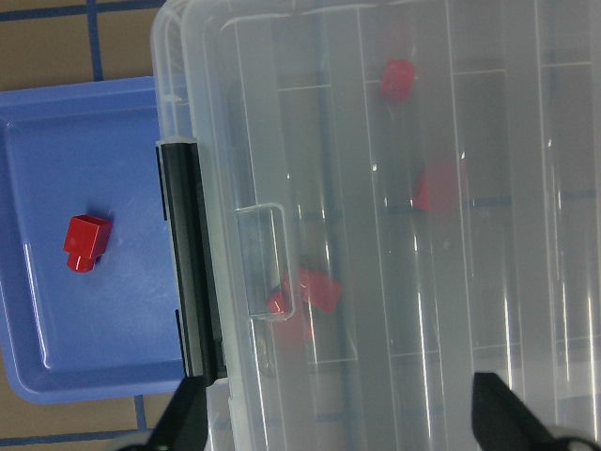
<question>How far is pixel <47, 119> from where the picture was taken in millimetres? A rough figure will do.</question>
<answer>464 mm</answer>
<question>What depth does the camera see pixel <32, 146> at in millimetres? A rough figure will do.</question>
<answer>468 mm</answer>
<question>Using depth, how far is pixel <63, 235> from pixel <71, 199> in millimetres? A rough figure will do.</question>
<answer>41 mm</answer>
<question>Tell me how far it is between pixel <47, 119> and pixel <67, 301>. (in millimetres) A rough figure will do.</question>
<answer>200 mm</answer>
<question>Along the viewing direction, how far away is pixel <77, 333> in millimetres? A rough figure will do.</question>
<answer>491 mm</answer>
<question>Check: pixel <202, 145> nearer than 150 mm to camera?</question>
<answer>no</answer>
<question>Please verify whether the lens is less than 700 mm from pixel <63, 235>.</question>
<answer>yes</answer>
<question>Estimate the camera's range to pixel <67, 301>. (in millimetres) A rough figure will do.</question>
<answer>487 mm</answer>
